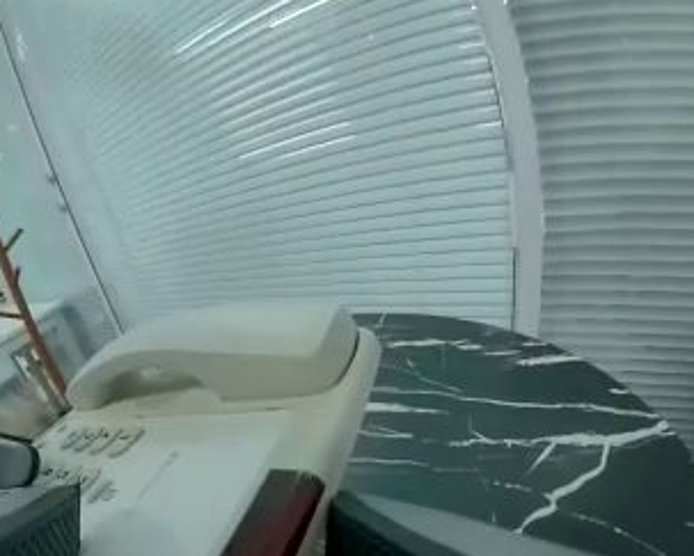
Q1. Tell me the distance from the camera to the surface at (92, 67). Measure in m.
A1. Approx. 0.669 m

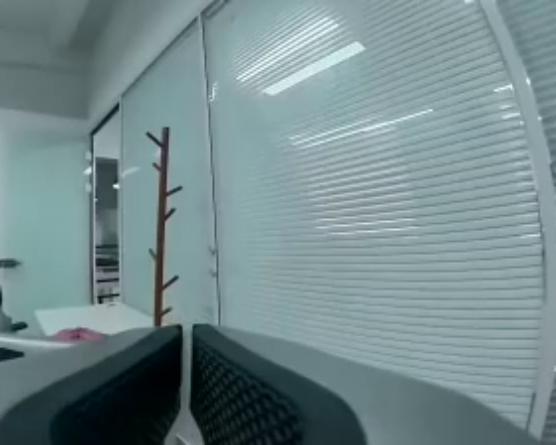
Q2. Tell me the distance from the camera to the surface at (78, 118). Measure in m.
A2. Approx. 2.590 m

